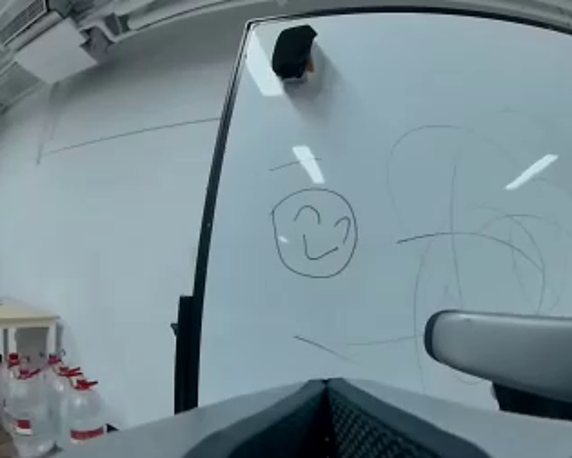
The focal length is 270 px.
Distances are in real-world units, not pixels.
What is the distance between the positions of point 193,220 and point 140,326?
71.5 centimetres

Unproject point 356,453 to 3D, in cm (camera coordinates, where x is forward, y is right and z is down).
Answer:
(7.5, 2.2, 7.7)

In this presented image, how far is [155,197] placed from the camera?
1.69 metres

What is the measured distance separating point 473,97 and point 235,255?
45.9 cm

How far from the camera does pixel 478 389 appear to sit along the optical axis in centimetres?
27.2

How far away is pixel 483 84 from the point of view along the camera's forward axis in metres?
0.36

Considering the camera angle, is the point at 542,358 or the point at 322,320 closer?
the point at 542,358

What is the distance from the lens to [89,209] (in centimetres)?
191.1

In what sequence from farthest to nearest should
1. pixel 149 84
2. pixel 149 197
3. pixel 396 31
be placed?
pixel 149 84, pixel 149 197, pixel 396 31

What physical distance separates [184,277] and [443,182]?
141.6 cm

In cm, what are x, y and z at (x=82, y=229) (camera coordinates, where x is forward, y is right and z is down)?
(190.0, -156.9, -0.9)

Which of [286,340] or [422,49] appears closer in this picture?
[286,340]

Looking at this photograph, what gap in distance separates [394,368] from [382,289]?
0.350 feet

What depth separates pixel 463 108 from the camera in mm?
362

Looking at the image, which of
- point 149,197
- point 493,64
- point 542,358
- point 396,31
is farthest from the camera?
point 149,197

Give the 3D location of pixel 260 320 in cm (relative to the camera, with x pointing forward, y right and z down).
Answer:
(38.5, -3.8, 13.3)

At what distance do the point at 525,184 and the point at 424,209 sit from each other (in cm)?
16.7

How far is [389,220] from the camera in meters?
0.36

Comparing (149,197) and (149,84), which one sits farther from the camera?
(149,84)

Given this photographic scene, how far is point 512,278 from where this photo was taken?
11.47 inches

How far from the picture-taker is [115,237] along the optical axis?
68.62 inches

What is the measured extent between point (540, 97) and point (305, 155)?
0.42 meters

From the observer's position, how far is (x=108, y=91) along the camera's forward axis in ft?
7.26
